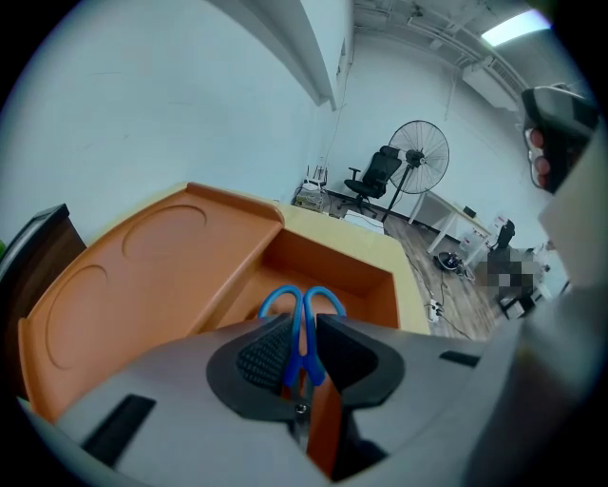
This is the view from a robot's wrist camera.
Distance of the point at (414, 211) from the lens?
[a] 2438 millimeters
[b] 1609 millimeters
[a] 2438 millimeters
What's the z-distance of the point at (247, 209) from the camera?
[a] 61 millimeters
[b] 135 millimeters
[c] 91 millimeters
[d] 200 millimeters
[b] 135 millimeters
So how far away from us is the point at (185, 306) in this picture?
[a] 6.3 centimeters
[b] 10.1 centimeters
[a] 6.3 centimeters
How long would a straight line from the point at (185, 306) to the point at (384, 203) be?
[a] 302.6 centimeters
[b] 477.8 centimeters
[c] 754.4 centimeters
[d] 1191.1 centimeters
[a] 302.6 centimeters
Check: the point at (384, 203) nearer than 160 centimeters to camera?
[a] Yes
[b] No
[b] No
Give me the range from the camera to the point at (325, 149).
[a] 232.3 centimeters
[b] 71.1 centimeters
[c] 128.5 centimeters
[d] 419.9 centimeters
[a] 232.3 centimeters
